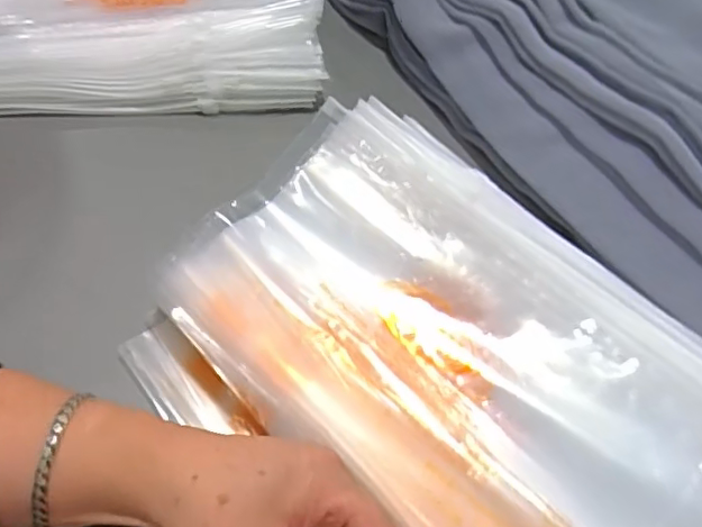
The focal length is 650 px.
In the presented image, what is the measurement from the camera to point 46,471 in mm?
268

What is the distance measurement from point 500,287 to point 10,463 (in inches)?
11.05

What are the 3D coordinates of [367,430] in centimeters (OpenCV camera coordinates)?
(0.7, 8.8, 34.9)

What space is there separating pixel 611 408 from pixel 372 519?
0.166 meters

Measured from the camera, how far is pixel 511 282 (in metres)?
0.403

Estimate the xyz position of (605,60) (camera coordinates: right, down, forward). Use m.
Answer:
(0.171, -0.139, 0.462)

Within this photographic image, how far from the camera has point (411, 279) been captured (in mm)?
412

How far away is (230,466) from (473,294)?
0.193 metres

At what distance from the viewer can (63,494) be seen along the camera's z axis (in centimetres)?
27.1

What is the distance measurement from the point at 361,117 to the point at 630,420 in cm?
23.9

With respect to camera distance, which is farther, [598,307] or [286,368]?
[598,307]

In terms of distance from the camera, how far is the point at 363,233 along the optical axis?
1.378ft

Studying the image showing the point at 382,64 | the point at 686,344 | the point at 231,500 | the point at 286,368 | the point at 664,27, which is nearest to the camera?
the point at 231,500

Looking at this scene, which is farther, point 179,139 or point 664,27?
point 664,27

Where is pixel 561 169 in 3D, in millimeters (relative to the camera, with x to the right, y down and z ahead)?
(141, -65, 464)

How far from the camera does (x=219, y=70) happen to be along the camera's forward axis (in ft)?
1.571

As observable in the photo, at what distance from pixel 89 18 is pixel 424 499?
429 millimetres

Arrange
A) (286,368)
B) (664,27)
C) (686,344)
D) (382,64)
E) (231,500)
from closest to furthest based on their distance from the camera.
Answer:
(231,500) < (286,368) < (686,344) < (664,27) < (382,64)

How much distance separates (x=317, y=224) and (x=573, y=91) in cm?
20.1

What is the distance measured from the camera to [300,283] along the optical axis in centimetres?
38.9

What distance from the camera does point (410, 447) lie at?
0.348 m

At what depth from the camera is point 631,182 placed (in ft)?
1.454

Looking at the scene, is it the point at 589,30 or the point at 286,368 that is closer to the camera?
the point at 286,368
